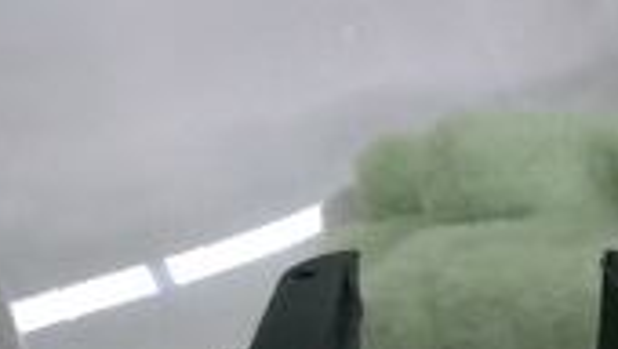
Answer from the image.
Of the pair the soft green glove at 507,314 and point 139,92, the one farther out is point 139,92.
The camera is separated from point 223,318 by 16.7 centimetres.
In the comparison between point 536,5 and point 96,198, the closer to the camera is point 96,198.
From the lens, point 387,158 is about 16.5 centimetres away.
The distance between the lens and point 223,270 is 17.1 centimetres.
